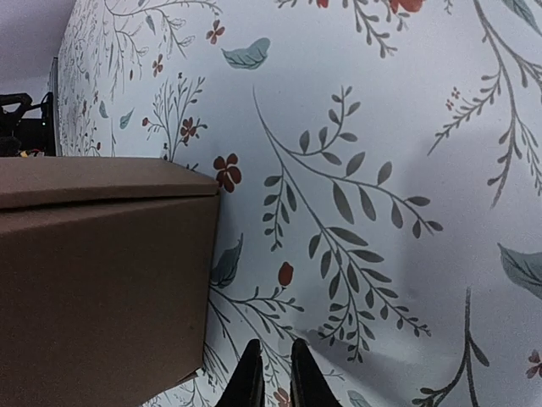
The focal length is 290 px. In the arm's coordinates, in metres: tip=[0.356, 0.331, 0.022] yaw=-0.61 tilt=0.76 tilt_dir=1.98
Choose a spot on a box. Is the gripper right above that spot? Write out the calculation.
Box: pixel (107, 237)
Where the gripper would land: (295, 337)
Error right in the picture ≈ -0.032 m
Error up in the picture ≈ 0.044 m
Picture right, in the arm's axes = (cos(yaw), sin(yaw)) = (cos(-0.61), sin(-0.61)) = (0.820, -0.573)
Picture up, in the arm's axes = (-sin(yaw), cos(yaw)) = (0.573, 0.820)
Move = error right × picture right + error up × picture up = -0.032 × (0.820, -0.573) + 0.044 × (0.573, 0.820) = (-0.001, 0.054) m
Goal = tip + move = (0.356, 0.331) + (-0.001, 0.054) = (0.355, 0.385) m
Distance to move = √((-0.001)² + 0.054²) = 0.054 m
Lined up (within 0.02 m)? 0.054 ≥ 0.02, so no
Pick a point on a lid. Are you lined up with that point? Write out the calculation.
Lid: pixel (49, 180)
Where the gripper would land: (295, 337)
Error right in the picture ≈ -0.049 m
Error up in the picture ≈ 0.062 m
Picture right, in the arm's axes = (cos(yaw), sin(yaw)) = (cos(-0.61), sin(-0.61)) = (0.820, -0.573)
Picture up, in the arm's axes = (-sin(yaw), cos(yaw)) = (0.573, 0.820)
Move = error right × picture right + error up × picture up = -0.049 × (0.820, -0.573) + 0.062 × (0.573, 0.820) = (-0.005, 0.079) m
Goal = tip + move = (0.356, 0.331) + (-0.005, 0.079) = (0.351, 0.410) m
Distance to move = √((-0.005)² + 0.079²) = 0.079 m
Lined up (within 0.02 m)? 0.079 ≥ 0.02, so no
